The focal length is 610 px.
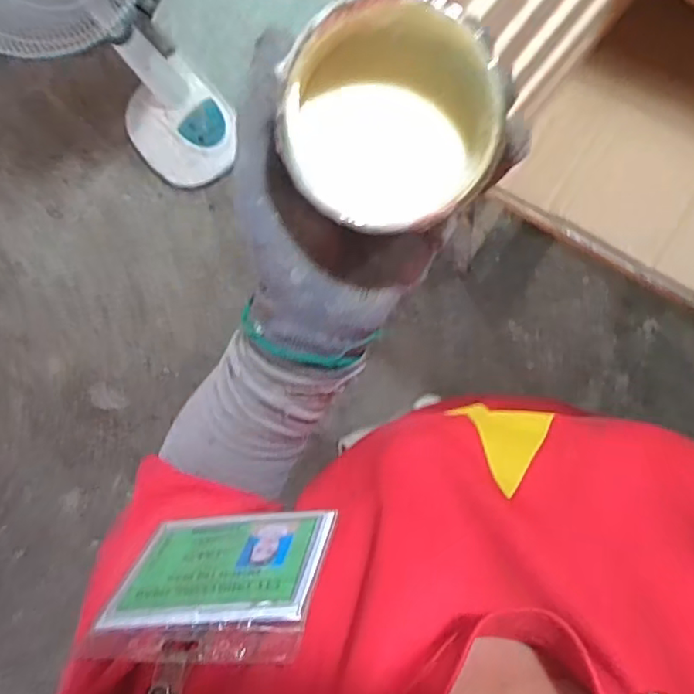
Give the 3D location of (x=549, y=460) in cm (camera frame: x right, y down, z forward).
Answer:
(10.3, 5.8, 30.9)

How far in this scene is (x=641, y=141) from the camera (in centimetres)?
64.0

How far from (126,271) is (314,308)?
144.6 cm

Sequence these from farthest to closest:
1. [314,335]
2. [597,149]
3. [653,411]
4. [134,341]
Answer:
[134,341] > [653,411] > [597,149] > [314,335]

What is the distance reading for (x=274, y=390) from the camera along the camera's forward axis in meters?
0.31

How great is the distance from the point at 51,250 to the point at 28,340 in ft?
0.85

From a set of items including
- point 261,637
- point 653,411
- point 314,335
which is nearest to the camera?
point 261,637

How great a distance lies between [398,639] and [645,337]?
130.1 cm

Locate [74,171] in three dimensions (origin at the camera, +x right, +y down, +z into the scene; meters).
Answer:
(-0.753, -0.486, 1.674)

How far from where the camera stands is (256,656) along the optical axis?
9.07 inches

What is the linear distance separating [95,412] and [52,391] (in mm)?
139

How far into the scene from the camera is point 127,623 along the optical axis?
0.826 ft

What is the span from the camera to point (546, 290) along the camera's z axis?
4.622 feet

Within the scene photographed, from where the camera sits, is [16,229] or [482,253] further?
[16,229]

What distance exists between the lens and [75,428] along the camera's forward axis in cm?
163.8

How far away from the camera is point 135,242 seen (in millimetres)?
1555

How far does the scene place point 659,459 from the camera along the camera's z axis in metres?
0.29

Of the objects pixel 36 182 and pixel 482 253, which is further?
pixel 36 182

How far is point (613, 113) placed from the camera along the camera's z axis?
2.126 ft

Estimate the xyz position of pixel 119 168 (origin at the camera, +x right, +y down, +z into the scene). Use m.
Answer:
(-0.602, -0.473, 1.602)

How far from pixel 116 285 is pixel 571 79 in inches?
50.88

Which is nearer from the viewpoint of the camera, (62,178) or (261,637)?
(261,637)

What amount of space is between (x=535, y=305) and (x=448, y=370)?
253 millimetres
